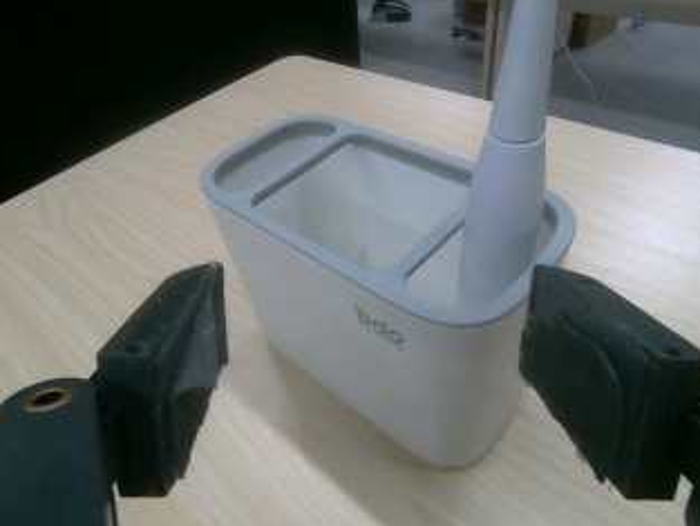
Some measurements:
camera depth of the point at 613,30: 211.0 centimeters
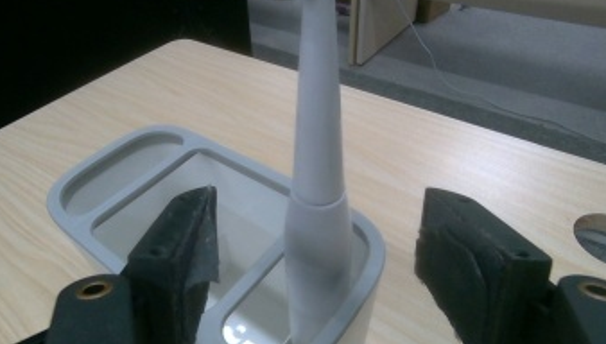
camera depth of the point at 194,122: 40.3 centimeters
